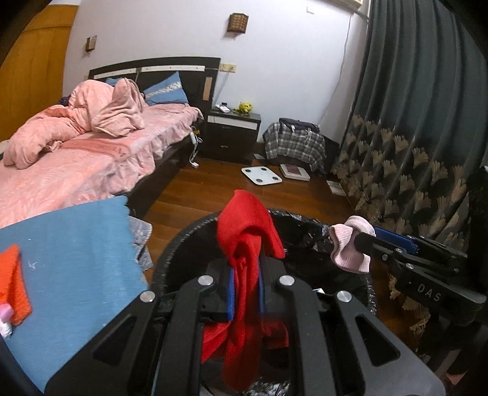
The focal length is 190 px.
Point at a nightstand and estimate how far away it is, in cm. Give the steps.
Location: (229, 136)
Edge pixels: (203, 130), (256, 140)
Apparent size = sqrt((256 - 203)**2 + (140 - 130)**2) = 54 px
True size ~ 49.6 cm
Depth = focal length * true size / apparent size = 190 * 49.6 / 54 = 174.5 cm
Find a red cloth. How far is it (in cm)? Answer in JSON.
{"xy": [244, 223], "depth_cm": 10.2}
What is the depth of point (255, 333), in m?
0.077
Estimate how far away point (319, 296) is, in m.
0.072
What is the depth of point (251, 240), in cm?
10.0
